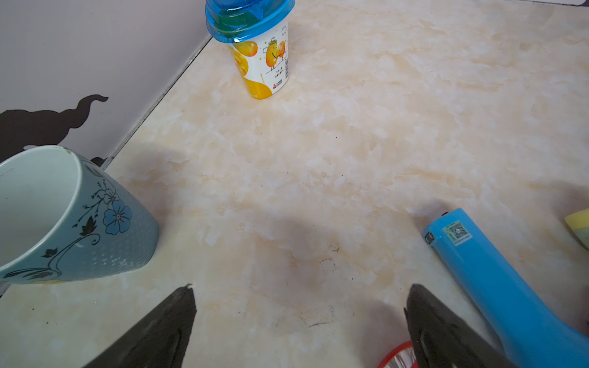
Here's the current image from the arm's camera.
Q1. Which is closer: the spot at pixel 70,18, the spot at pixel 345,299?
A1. spot at pixel 345,299

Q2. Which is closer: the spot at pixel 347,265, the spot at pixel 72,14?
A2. spot at pixel 347,265

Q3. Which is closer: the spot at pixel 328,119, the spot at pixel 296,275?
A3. spot at pixel 296,275

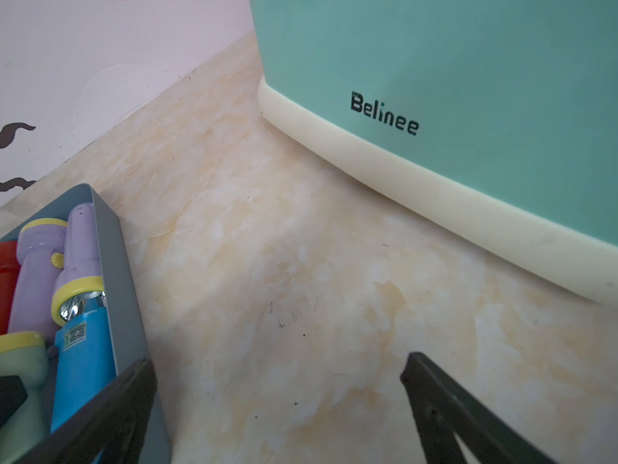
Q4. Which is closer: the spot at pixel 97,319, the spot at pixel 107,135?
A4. spot at pixel 97,319

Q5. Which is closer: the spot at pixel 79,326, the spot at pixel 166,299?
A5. spot at pixel 79,326

